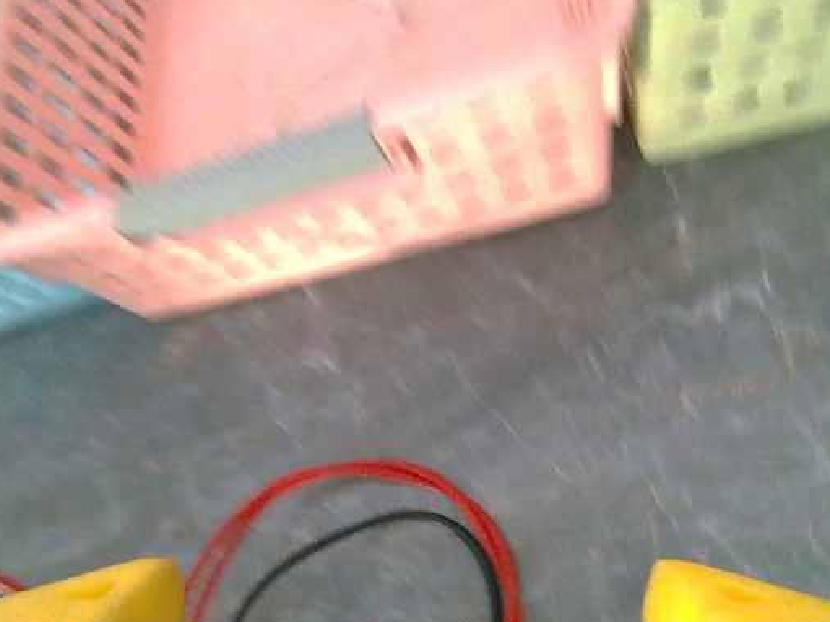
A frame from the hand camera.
In tool terms, how much left/right and up/down until the tool tip points at the pink plastic basket near (294, 96)?
Options: right 5.2 cm and up 5.2 cm | left 5.2 cm and up 5.2 cm | right 5.2 cm and down 5.2 cm | left 5.2 cm and down 5.2 cm
Answer:
left 5.2 cm and up 5.2 cm
In this picture, how far from the camera is the pink plastic basket near (294, 96)?
Options: 63.9 cm | 27.9 cm | 42.2 cm
Answer:
27.9 cm
